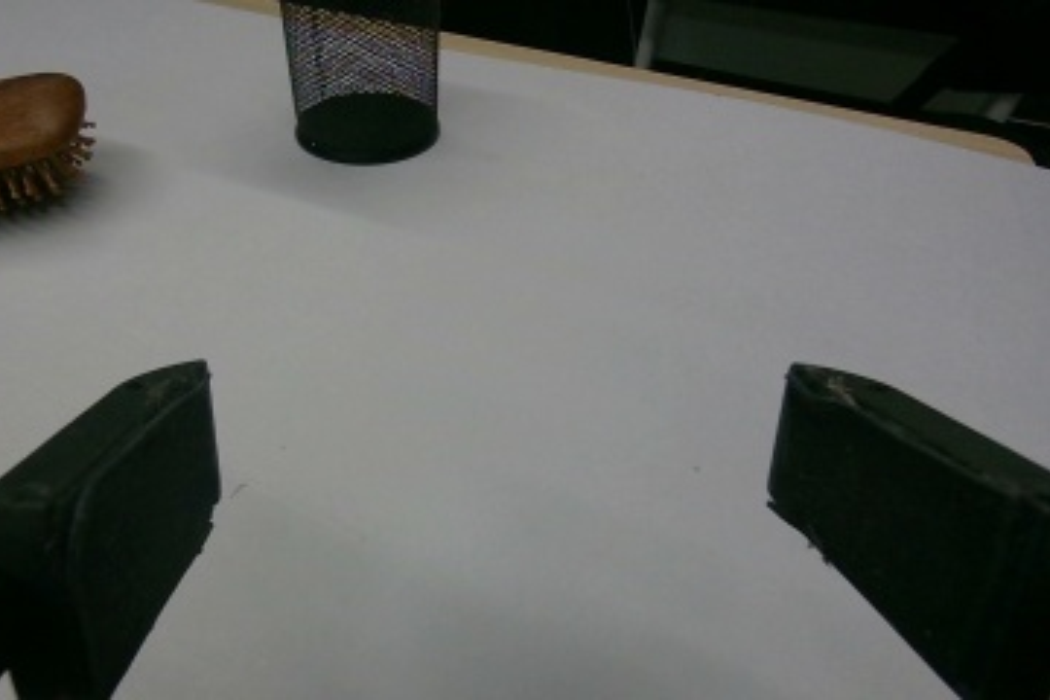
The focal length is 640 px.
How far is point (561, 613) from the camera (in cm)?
16.8
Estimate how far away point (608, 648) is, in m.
0.161
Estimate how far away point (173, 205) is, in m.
0.309
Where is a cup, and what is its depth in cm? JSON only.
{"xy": [363, 42], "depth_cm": 30.0}
